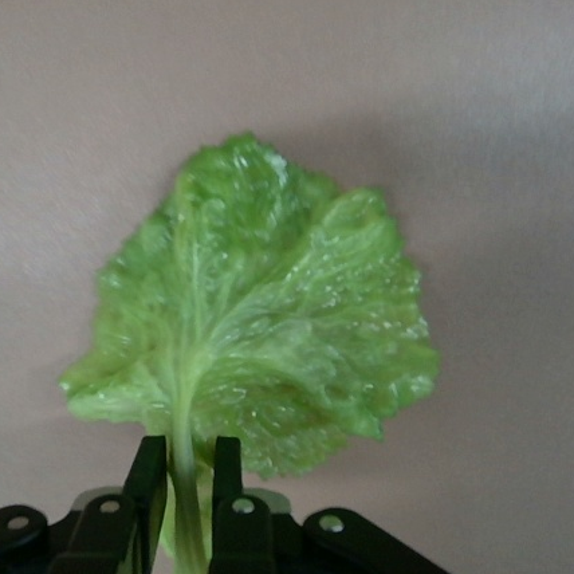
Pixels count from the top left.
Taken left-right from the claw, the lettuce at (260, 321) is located 23 millimeters to the right.
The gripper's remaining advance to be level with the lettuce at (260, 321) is 12 millimeters.
